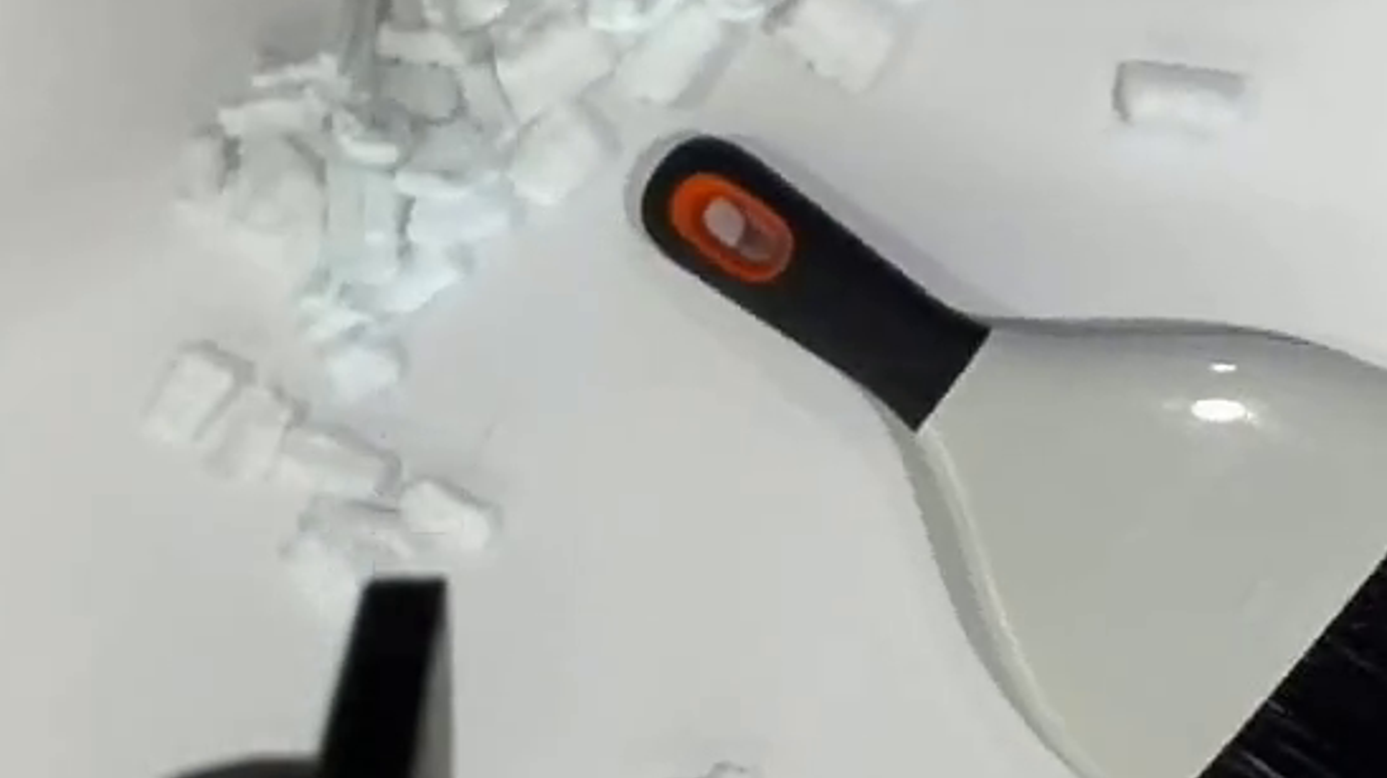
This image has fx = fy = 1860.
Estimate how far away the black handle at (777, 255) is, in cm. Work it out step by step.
Real size ≈ 10.3 cm
Opposite edges: (656, 166), (952, 383)
Size in pixels = √((952 - 656)² + (383 - 166)²) = 367 px
Distance = focal length · real size / size in pixels = 1860 · 10.3 / 367 = 52.2 cm
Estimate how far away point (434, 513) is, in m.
0.567
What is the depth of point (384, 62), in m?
0.541
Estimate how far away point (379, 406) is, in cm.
56.5
